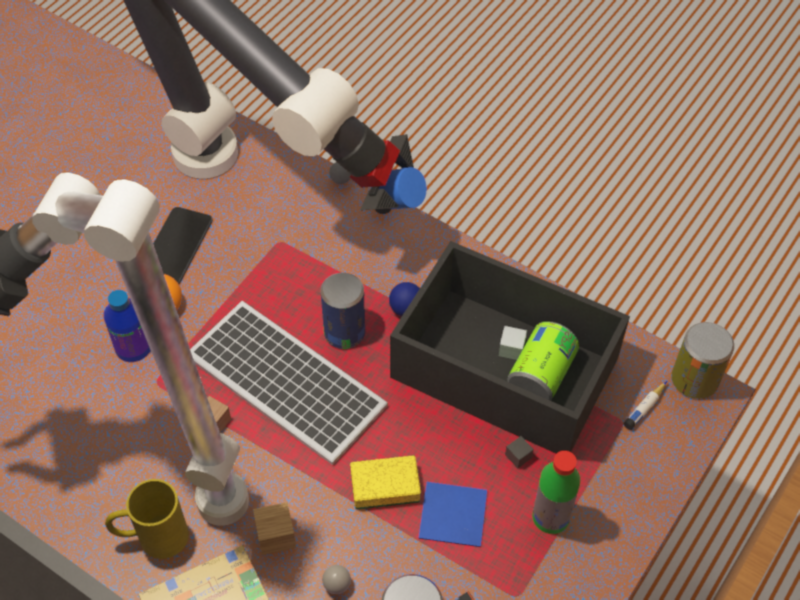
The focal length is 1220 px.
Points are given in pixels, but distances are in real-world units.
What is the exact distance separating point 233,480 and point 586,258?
4.727ft

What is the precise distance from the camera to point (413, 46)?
334.9 cm

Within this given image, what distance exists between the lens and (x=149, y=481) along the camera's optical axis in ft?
5.48

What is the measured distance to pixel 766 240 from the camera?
9.748 ft

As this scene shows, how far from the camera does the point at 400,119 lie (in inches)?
125.69

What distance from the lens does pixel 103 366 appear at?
190.5 cm

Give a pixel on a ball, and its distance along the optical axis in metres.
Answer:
(402, 297), 1.918 metres

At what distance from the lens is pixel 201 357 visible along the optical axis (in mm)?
1897

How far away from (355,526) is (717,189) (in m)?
1.68

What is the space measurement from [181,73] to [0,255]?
2.085ft

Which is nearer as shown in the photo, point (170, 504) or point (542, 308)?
point (170, 504)

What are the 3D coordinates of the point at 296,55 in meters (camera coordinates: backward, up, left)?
(-3.326, 0.667, 0.282)

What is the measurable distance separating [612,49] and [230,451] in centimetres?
207.8

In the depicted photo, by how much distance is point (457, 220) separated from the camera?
3000mm

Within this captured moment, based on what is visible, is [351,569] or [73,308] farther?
[73,308]

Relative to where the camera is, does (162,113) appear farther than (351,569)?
Yes

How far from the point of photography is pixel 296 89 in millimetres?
1732

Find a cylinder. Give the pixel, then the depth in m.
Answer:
(406, 187), 1.856 m

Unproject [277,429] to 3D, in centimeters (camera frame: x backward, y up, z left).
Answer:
(-184.2, -19.6, 18.5)
